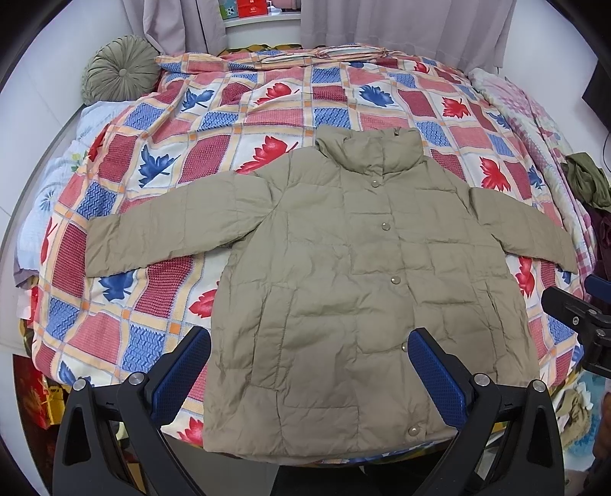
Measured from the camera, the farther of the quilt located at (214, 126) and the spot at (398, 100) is the spot at (398, 100).
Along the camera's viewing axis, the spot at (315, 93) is 0.520 m out.
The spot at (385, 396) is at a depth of 0.259 m.
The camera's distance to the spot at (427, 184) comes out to 0.432 m.
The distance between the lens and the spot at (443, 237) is 0.385 m.
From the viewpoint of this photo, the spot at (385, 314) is 0.315 m away.
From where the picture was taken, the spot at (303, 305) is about 0.330 m away.
